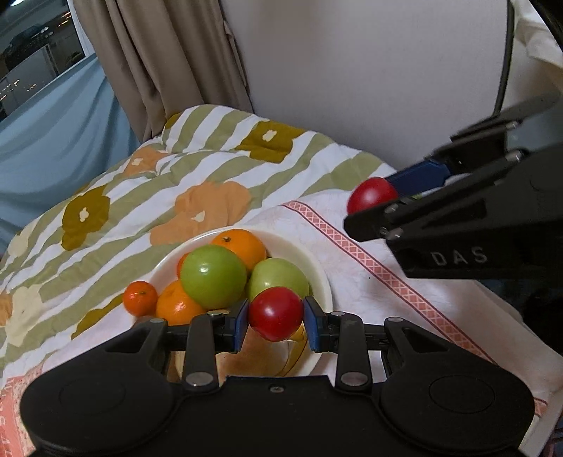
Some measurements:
Taking depth into account, the spot at pixel 219,259 and the spot at pixel 353,95 are 0.854 metres apart.
Measured from the camera, the closer of the spot at pixel 219,259 and the spot at pixel 335,249 is the spot at pixel 219,259.
Measured from the camera, the spot at pixel 353,95 is 0.787 metres away.
The distance from the camera to the spot at pixel 90,134 is 1.012 metres.
The spot at pixel 90,134 and the spot at pixel 335,249 are 1.377 metres apart.
Measured from the camera, the spot at pixel 100,278 is 0.569 metres away.
The nearer to the camera, of the spot at pixel 453,70 and the spot at pixel 365,122, is the spot at pixel 453,70.
